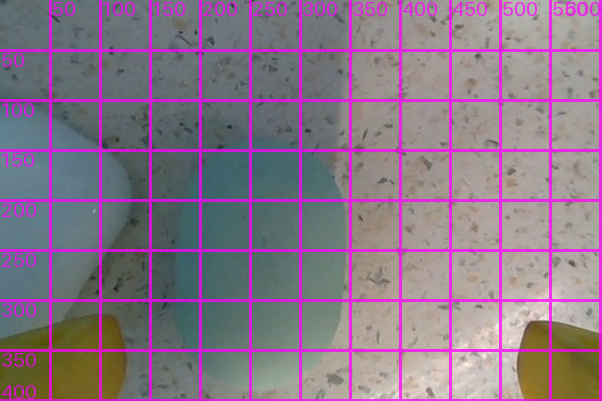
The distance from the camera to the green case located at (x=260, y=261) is 0.11 meters.
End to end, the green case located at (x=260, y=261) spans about 0.06 meters.
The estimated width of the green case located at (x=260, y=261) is 0.04 meters.
